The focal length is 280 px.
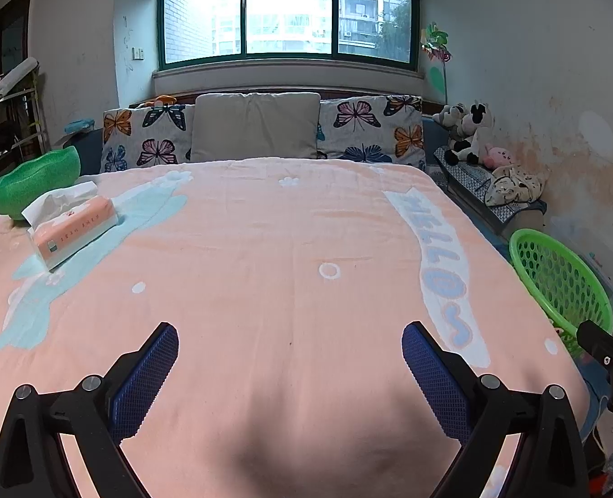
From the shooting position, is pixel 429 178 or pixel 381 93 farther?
pixel 381 93

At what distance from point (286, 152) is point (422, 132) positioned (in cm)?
71.4

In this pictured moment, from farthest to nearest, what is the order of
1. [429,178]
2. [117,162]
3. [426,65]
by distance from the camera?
[426,65] > [117,162] > [429,178]

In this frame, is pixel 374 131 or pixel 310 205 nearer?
pixel 310 205

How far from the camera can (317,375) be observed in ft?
0.70

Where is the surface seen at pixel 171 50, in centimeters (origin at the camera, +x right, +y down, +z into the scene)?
(-101.7, -154.9, 157.3)

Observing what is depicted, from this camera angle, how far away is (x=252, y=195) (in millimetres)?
482

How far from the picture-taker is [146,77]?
1442mm

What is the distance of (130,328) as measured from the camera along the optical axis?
0.23 metres

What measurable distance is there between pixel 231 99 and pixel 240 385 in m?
1.24

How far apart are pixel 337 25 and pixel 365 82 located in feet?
1.70

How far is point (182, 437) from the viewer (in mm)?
156

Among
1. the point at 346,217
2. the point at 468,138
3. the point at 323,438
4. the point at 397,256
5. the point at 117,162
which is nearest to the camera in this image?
the point at 323,438

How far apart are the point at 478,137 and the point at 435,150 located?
0.932 ft

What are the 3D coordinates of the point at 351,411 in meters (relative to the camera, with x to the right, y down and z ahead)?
(0.036, 0.125, 0.187)

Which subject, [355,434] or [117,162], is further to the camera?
[117,162]

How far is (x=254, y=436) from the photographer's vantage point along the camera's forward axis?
6.52 inches

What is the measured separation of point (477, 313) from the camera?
0.889ft

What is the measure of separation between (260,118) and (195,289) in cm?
104.6

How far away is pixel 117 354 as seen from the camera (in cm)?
20.4

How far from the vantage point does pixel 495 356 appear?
0.727 ft

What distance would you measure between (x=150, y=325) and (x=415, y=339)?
0.805 ft

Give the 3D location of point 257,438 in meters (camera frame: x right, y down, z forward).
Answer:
(-0.033, 0.136, 0.165)
